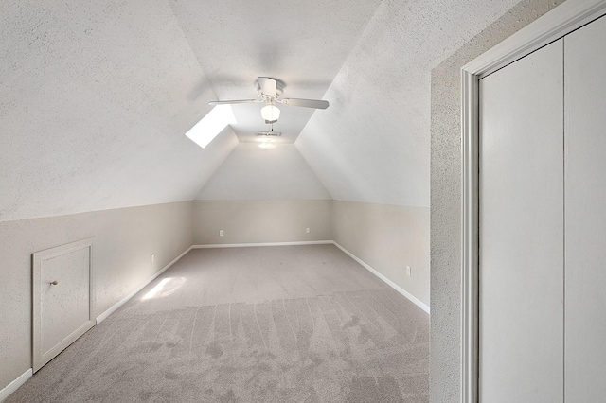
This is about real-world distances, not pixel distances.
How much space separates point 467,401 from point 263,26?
2.09 m

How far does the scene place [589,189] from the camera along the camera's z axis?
2.07 ft

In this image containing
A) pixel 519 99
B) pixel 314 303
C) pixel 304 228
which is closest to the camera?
pixel 519 99

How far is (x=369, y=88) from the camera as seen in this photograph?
1.85m

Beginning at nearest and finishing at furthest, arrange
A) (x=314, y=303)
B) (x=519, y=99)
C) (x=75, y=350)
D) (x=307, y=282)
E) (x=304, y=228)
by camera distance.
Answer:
1. (x=519, y=99)
2. (x=75, y=350)
3. (x=314, y=303)
4. (x=307, y=282)
5. (x=304, y=228)

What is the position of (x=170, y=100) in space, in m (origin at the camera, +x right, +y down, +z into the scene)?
(-1.08, -0.83, 1.97)

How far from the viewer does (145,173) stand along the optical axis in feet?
8.51

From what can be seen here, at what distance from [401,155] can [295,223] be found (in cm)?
395

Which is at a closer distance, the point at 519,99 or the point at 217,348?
the point at 519,99

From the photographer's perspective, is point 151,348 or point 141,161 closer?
point 151,348

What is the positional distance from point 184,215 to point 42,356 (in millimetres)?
3342

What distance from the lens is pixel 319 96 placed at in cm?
246

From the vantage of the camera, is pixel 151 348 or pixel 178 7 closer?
pixel 178 7

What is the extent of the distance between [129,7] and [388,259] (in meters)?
3.41

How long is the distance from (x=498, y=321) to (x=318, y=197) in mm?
5034

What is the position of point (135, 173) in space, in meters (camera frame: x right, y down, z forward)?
(-1.69, -0.28, 2.44)

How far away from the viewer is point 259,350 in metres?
1.90

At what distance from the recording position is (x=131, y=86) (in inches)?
60.5

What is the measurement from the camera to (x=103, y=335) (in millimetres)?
2129

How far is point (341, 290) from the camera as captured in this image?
307 cm

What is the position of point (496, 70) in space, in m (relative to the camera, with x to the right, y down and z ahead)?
(0.69, -0.47, 0.86)

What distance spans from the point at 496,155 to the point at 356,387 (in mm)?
1558

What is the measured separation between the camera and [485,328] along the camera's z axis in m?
0.92
